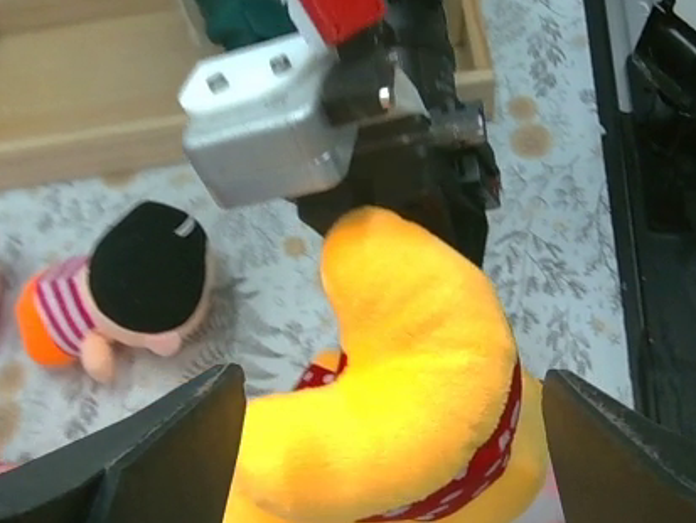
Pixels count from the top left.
Which way does the doll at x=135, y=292 travel if it's shoved outward, away from the photo's middle, right or left? -> Left
Gripper's trailing side when heading for the doll, camera view: right or left? -> Right
